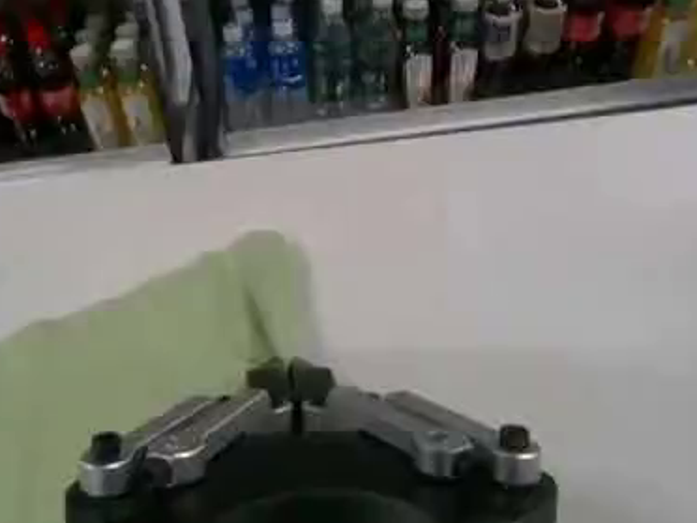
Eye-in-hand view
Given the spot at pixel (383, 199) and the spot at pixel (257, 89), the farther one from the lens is the spot at pixel (257, 89).
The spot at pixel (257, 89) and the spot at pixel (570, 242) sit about 86.2 cm from each other.
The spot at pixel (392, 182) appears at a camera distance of 31.6 cm.
